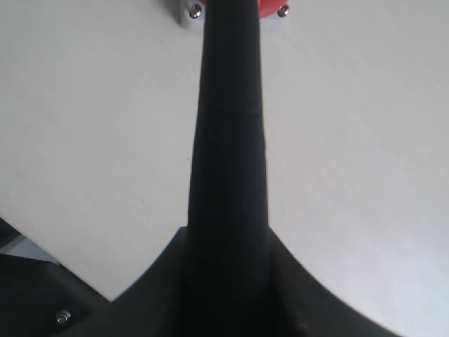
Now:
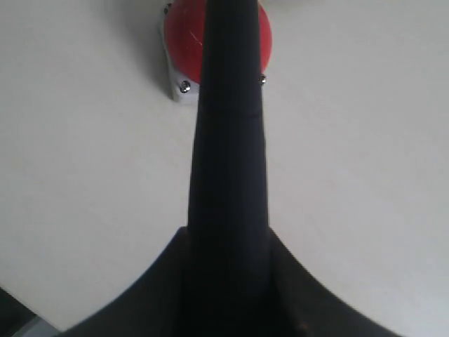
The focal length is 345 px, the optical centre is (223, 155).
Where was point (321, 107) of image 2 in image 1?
[345, 48]
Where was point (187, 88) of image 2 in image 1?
[197, 13]
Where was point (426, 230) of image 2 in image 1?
[433, 189]
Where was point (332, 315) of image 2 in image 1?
on the gripper
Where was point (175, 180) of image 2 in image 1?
[178, 117]
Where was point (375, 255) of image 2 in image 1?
[377, 209]
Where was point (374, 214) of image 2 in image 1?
[382, 169]
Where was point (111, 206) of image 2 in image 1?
[110, 139]
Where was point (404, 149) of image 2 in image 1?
[427, 103]
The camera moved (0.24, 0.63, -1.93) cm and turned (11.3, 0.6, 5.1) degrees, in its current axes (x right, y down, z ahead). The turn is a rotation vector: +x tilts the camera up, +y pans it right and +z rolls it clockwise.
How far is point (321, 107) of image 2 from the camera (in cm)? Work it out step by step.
In image 1: (345, 48)
Lens distortion: small
With the camera's turn undone = (345, 48) rotated by (-11.3, -0.6, -5.1) degrees = (329, 110)
Disparity in x = 329 − 321 = 8 px, too small to triangulate
Estimated depth ≈ 34.8 cm
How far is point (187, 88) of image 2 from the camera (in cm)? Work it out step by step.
In image 1: (197, 13)
Lens distortion: small
With the camera's turn undone = (197, 13) rotated by (-11.3, -0.6, -5.1) degrees = (186, 90)
Disparity in y = 90 − 88 = 2 px, too small to triangulate
Estimated depth ≈ 28.9 cm
